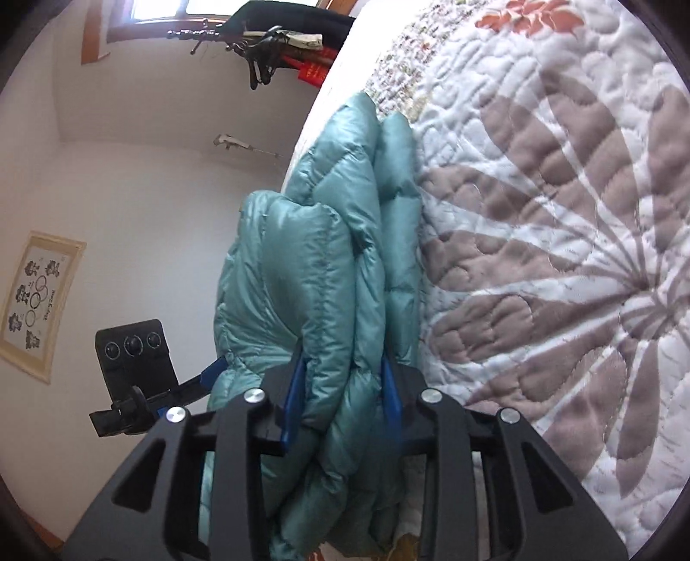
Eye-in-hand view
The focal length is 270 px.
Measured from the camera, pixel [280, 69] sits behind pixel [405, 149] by 116 cm.
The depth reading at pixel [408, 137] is 15 cm.
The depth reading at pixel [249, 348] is 14 cm.
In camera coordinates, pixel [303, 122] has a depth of 169 cm.
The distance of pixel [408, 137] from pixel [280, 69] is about 186 cm.
